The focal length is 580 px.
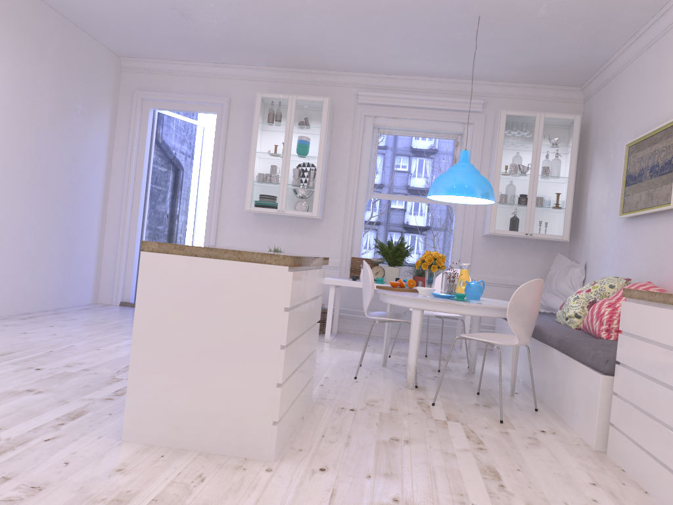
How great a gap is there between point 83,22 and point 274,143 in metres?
2.23

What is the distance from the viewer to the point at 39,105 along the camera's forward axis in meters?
5.51

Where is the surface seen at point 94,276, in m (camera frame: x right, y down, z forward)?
(-2.83, 0.28, 6.82)

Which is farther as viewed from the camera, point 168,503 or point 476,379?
point 476,379

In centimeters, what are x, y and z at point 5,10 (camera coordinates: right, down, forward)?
(-281, -205, 494)

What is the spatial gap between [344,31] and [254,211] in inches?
82.8

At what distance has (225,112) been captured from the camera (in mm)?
6794

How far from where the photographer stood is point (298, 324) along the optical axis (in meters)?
2.63

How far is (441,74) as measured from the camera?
6362 mm

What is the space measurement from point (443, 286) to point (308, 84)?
10.7 feet

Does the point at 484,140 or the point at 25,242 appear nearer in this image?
the point at 25,242

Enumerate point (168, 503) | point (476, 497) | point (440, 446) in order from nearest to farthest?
point (168, 503)
point (476, 497)
point (440, 446)

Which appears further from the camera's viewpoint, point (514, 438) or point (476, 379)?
point (476, 379)

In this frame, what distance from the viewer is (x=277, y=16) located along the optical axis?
5.21 m

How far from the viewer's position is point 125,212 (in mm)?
6910

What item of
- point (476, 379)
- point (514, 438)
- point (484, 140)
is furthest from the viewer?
point (484, 140)

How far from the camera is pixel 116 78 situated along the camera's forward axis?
6872mm

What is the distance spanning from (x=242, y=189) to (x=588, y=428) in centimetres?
472

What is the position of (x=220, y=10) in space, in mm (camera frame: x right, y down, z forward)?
(-1039, -2164, 5221)

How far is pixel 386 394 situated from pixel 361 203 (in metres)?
3.27

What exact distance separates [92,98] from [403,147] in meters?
3.50

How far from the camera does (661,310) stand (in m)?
2.49

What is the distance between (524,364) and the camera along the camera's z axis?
473 cm
